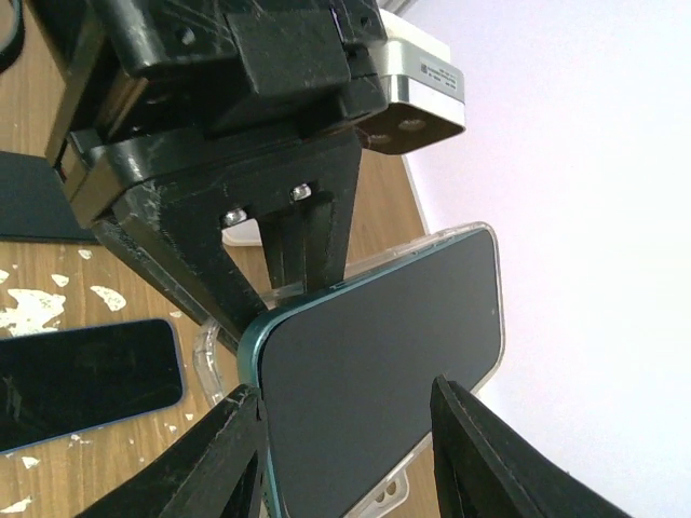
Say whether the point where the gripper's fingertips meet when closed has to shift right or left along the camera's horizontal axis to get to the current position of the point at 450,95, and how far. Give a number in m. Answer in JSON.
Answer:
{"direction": "right", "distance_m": 0.037}

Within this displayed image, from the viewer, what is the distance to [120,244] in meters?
0.12

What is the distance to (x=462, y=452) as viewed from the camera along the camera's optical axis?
0.242ft

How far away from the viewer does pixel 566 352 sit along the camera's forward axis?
0.51 m

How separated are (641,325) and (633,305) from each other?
22 millimetres

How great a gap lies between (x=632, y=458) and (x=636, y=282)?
19.5 centimetres

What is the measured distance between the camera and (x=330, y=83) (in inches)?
3.59

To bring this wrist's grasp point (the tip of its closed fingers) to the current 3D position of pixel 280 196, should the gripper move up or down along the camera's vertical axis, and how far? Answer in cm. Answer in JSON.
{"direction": "up", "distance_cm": 4.9}

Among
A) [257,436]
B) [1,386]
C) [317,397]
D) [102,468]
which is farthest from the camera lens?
[102,468]

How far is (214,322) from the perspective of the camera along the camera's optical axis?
4.59 inches

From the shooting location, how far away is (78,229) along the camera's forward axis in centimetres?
32.7

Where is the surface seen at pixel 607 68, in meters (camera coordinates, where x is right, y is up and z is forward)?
(0.296, 0.219, 0.476)

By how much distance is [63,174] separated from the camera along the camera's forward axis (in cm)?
12.4

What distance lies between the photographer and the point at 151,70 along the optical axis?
0.226 feet

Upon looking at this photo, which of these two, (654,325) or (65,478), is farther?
(654,325)

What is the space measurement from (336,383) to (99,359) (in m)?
0.26

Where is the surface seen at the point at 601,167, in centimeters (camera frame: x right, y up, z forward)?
(29.3, 10.7, 48.1)

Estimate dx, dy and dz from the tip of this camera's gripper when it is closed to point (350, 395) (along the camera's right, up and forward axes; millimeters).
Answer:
(0, -7, 31)

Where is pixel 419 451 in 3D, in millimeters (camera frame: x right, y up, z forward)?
(27, -71, 156)

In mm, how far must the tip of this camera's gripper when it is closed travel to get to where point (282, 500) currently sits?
36

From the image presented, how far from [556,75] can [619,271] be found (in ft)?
0.82

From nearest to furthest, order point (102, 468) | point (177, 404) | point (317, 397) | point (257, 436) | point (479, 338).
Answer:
point (257, 436)
point (317, 397)
point (479, 338)
point (102, 468)
point (177, 404)

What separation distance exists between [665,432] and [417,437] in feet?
1.43

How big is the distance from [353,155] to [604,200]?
464mm

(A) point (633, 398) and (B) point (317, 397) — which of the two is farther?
(A) point (633, 398)

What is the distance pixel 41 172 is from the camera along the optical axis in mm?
324

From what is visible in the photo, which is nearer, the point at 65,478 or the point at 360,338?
the point at 360,338
